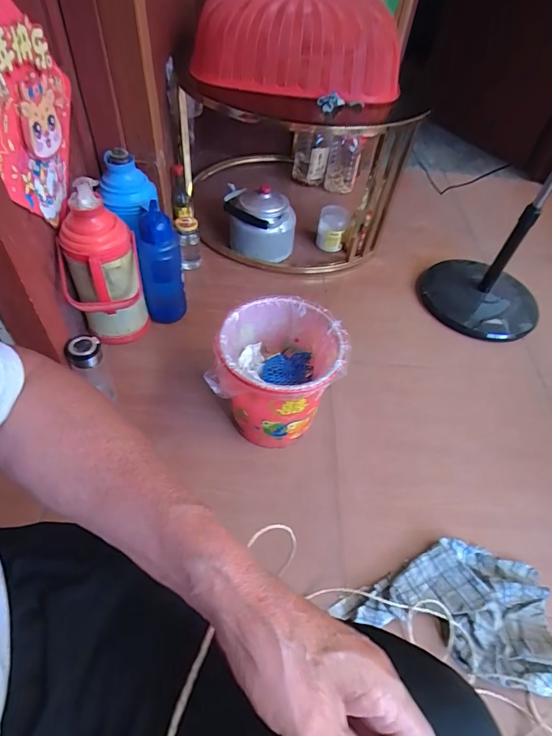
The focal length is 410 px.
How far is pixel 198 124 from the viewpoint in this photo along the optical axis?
145.3 cm

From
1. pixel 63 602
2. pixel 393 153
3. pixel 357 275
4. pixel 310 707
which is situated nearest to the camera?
pixel 310 707

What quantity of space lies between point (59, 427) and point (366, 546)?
694 mm

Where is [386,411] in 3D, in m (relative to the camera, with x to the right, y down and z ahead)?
(0.264, 0.104, 0.987)

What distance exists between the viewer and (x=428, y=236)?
1.456 metres

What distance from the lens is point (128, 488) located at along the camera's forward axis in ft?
0.911

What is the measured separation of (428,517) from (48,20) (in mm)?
1203

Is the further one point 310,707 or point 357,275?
point 357,275

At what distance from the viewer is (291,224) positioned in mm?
1265

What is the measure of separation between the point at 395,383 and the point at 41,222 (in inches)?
33.95

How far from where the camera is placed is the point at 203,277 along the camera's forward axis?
127.9 centimetres

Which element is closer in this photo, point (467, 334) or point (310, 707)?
point (310, 707)

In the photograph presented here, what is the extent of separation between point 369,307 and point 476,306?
0.337 metres

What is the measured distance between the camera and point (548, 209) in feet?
5.324

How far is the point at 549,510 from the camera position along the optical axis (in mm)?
882

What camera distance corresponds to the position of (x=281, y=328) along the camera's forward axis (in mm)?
929

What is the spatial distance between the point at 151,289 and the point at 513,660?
1.074 m

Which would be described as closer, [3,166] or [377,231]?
[3,166]

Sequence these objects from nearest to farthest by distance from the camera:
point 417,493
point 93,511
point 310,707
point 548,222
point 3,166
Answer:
point 310,707 < point 93,511 < point 3,166 < point 417,493 < point 548,222

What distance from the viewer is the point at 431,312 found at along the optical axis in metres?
1.276

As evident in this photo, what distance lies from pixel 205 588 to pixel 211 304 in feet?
3.374

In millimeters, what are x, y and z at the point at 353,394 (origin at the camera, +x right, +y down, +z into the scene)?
(184, 63, 981)

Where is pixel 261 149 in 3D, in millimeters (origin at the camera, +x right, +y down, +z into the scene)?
(-57, -892, 1683)
